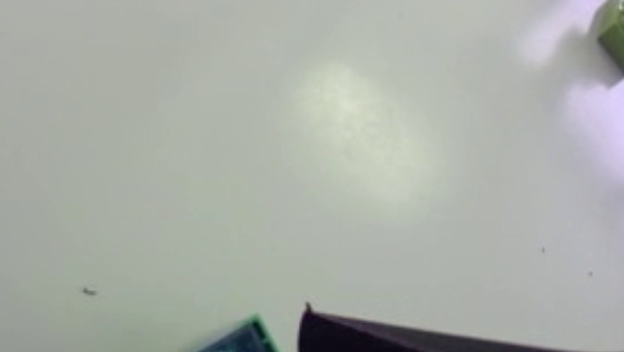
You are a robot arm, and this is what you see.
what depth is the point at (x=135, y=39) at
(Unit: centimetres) 18cm.
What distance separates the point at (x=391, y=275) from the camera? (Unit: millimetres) 180mm.
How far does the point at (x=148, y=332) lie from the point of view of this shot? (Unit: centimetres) 15cm.
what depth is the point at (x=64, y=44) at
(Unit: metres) 0.17m.
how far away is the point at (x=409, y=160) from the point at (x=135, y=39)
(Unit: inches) 4in.
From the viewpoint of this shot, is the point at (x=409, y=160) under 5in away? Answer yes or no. No.
